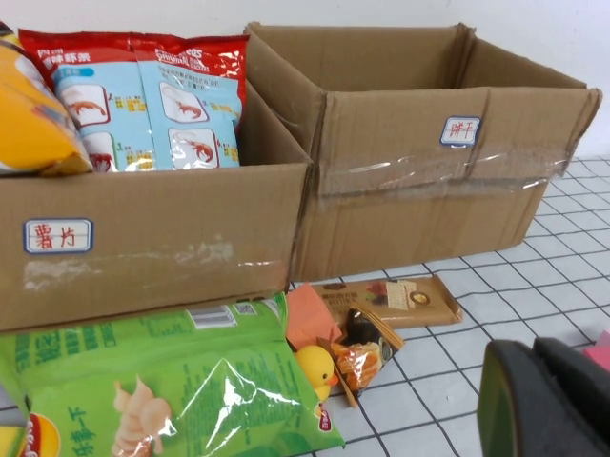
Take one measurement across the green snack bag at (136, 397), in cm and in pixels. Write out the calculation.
True span ≈ 15.7 cm
Opposite edges: (26, 414), (301, 372)
Apparent span = √((301 − 26)² + (414 − 372)²) = 278 px
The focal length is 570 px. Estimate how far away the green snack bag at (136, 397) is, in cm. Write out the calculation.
Distance = focal length × true span ÷ apparent span = 570 × 15.7 ÷ 278 = 32.2 cm
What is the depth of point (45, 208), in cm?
33.5
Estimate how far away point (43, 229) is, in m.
0.342
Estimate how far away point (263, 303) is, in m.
0.425
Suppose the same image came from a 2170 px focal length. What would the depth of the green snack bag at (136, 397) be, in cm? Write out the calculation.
Distance = focal length × true span ÷ apparent span = 2170 × 15.7 ÷ 278 = 122.6 cm
